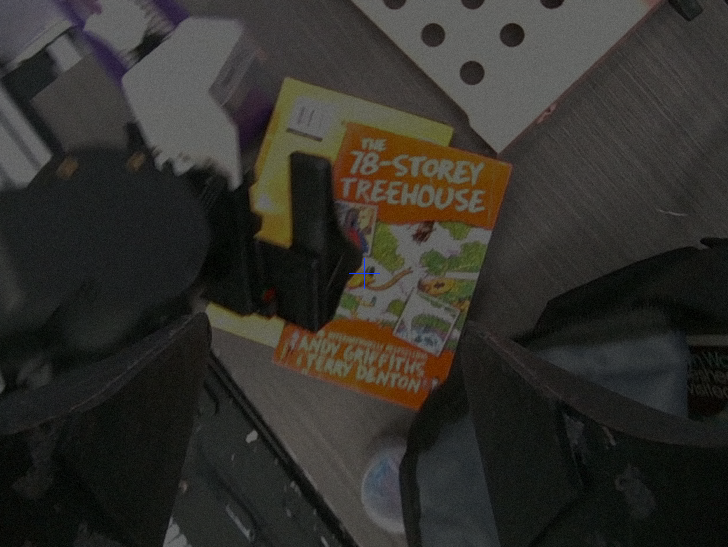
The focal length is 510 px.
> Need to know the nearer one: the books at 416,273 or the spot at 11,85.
Of the two, the books at 416,273 and the spot at 11,85, the one nearest the camera is the books at 416,273.
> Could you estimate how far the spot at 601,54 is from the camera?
The depth of the spot at 601,54 is 15.4 inches.
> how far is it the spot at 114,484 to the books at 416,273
A straight line from the spot at 114,484 to the books at 416,273 would be 12.3 inches long.
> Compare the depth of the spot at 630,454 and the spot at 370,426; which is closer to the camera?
Measured from the camera, the closer of the spot at 630,454 and the spot at 370,426 is the spot at 630,454.
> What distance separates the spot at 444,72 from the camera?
The depth of the spot at 444,72 is 15.4 inches.
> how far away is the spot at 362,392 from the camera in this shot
The distance between the camera and the spot at 362,392 comes out to 15.0 inches.
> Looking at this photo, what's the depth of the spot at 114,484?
The picture puts the spot at 114,484 at a depth of 3.5 inches.
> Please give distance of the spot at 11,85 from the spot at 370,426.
Straight-line distance, the spot at 11,85 to the spot at 370,426: 17.8 inches.
